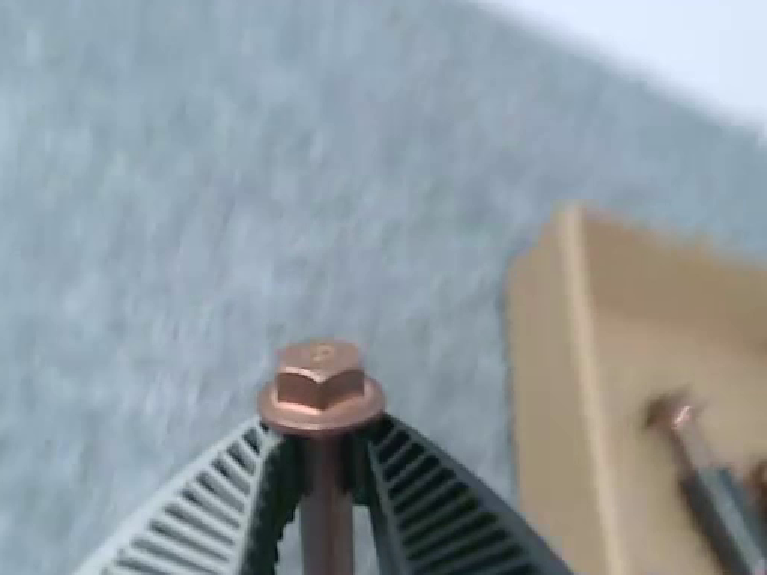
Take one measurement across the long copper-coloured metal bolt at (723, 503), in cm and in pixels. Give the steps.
True span ≈ 1.6 cm
Edges: (698, 517), (745, 492)
Span in pixels = sqrt((745 - 698)^2 + (517 - 492)^2) = 53 px
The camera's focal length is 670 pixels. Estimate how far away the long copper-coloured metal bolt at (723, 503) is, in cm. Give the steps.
Distance = focal length * true span / span in pixels = 670 * 1.6 / 53 = 20.2 cm
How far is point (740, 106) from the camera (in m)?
0.322
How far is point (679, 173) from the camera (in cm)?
28.3
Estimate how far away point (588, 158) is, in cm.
26.9
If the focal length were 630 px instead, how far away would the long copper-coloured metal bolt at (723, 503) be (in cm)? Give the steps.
Distance = focal length * true span / span in pixels = 630 * 1.6 / 53 = 19.0 cm
